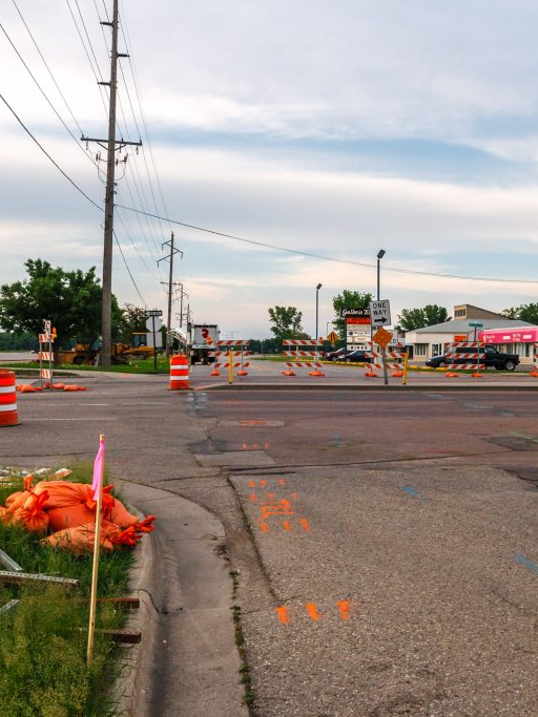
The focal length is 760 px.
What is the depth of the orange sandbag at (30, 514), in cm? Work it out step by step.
Edge pixels: (32, 492), (32, 533)
True size ≈ 28.9 cm
Apparent size = 533 − 492 = 41 px
Distance = focal length × true size / apparent size = 760 × 28.9 / 41 = 535.7 cm
